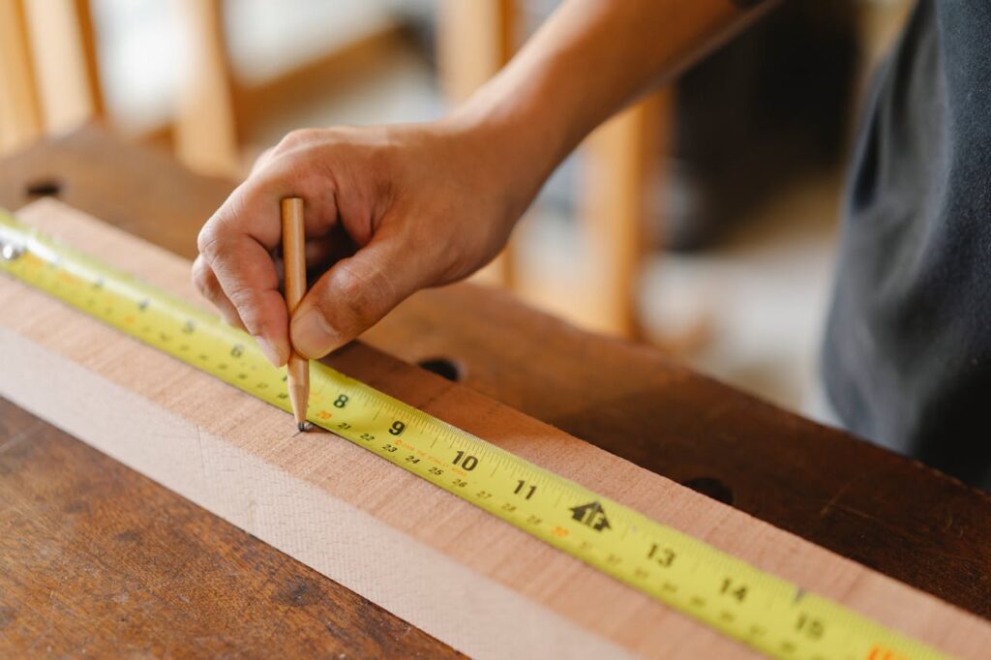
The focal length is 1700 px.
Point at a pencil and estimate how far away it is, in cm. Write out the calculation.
Location: (294, 298)
Opposite edges: (292, 197), (300, 429)
Apparent size = √((300 - 292)² + (429 - 197)²) = 232 px
Physical size ≈ 8.7 cm
Depth = focal length · physical size / apparent size = 1700 · 8.7 / 232 = 63.7 cm
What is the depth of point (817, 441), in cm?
69.5
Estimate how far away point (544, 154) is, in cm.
71.7
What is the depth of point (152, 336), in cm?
68.5
